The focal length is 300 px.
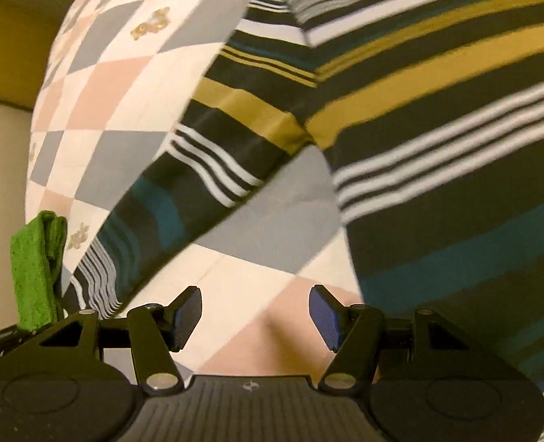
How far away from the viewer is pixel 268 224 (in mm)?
273

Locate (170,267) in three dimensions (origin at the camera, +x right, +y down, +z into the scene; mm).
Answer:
(-111, 51, 316)

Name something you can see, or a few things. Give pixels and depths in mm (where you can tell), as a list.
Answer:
- folded green cloth [36, 262]: 410 mm
- striped sweater [436, 153]
- checked bedspread [114, 85]: 407 mm

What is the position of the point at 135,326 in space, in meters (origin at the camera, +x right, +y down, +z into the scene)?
(-0.040, 0.031, 0.079)

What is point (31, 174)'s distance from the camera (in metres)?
0.58

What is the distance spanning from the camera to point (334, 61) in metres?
0.24

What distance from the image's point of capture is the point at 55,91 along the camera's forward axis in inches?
20.77

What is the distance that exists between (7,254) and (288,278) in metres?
1.53

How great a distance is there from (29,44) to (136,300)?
212.9 cm

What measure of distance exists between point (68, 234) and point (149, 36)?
1.205 feet

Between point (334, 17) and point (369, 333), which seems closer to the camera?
point (369, 333)

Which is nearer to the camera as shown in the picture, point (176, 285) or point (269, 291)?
point (269, 291)

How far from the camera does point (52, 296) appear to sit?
40.0cm

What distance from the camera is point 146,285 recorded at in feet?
1.09

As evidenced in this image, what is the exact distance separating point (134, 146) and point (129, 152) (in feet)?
0.04

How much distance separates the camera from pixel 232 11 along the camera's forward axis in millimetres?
326

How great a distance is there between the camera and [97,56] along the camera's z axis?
430 mm

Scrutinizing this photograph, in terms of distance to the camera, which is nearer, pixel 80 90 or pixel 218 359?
pixel 218 359
